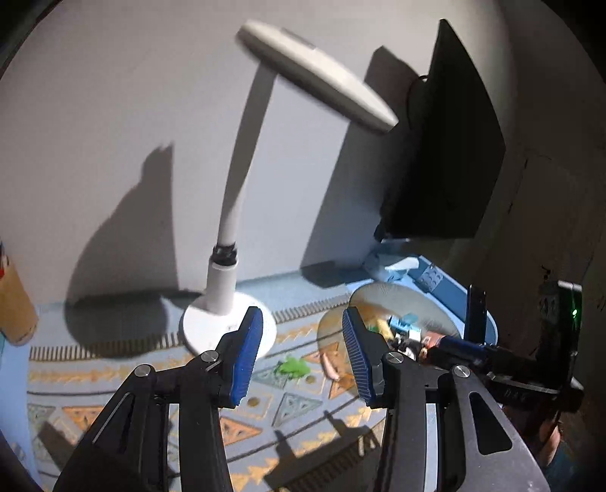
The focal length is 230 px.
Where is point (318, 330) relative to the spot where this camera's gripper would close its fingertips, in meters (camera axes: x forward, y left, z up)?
(0.292, -0.032, -0.113)

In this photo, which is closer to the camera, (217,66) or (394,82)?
(217,66)

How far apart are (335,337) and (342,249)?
0.24m

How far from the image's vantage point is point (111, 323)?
0.902 ft

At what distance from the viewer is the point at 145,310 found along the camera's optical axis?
0.33 metres

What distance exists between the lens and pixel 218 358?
0.08m

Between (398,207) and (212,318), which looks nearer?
(212,318)

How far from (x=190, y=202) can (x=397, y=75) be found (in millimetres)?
489

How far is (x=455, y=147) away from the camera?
17.11 inches

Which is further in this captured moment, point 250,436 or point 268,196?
point 268,196

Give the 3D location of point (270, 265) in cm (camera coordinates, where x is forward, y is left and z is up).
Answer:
(48.0, 6.4, -2.7)

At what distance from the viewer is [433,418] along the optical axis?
0.28 metres

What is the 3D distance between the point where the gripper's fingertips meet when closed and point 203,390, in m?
0.08

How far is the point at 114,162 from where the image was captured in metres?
0.22

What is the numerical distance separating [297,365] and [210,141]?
0.35 m

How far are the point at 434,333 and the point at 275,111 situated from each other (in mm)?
523

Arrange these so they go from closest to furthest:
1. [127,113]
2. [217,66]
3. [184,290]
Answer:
[127,113] → [217,66] → [184,290]

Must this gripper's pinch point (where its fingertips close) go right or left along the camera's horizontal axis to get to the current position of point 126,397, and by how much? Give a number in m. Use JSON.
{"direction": "left", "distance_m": 0.056}

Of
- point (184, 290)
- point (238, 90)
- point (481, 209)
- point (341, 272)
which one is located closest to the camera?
point (238, 90)

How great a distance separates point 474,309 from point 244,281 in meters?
0.53

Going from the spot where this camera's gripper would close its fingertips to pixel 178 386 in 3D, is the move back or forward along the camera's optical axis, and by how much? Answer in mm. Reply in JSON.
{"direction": "back", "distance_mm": 67}

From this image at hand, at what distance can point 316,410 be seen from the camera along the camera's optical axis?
279 millimetres

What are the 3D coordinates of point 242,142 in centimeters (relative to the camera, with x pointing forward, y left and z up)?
(24.4, 6.9, 12.7)

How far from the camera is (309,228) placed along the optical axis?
48.5cm

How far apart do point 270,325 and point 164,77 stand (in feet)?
1.35

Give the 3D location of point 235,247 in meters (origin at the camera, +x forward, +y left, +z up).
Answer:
(0.330, 0.096, 0.007)

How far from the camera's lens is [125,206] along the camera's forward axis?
0.26 m
